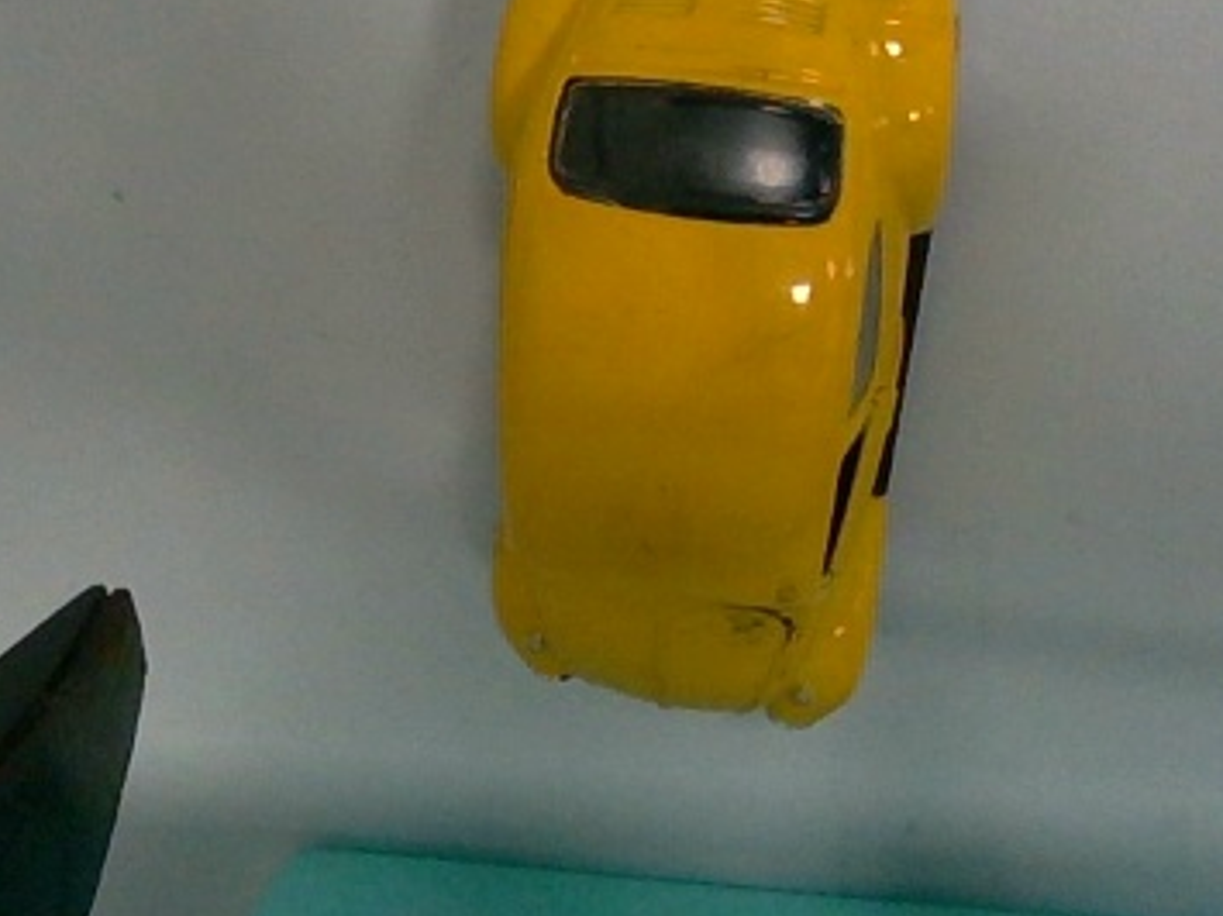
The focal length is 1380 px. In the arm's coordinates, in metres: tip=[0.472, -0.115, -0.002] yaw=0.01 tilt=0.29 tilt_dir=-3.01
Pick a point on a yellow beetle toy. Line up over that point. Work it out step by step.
Yellow beetle toy: at (704, 328)
Spot straight below the gripper: (731, 393)
Offset right in the picture ≈ -0.003 m
Offset up in the picture ≈ 0.006 m
Picture right, in the arm's axes = (cos(yaw), sin(yaw)) = (cos(0.01), sin(0.01)) = (1.000, 0.010)
Picture up, in the arm's axes = (-sin(yaw), cos(yaw)) = (-0.010, 1.000)
Move = offset right * picture right + offset up * picture up = -0.003 * (1.000, 0.010) + 0.006 * (-0.010, 1.000) = (-0.003, 0.006) m
Target = tip + move = (0.472, -0.115) + (-0.003, 0.006) = (0.469, -0.109) m
Distance to move = sqrt((-0.003)^2 + 0.006^2) = 0.007 m
Lined up before the move (within 0.02 m)? 0.007 < 0.02, so yes
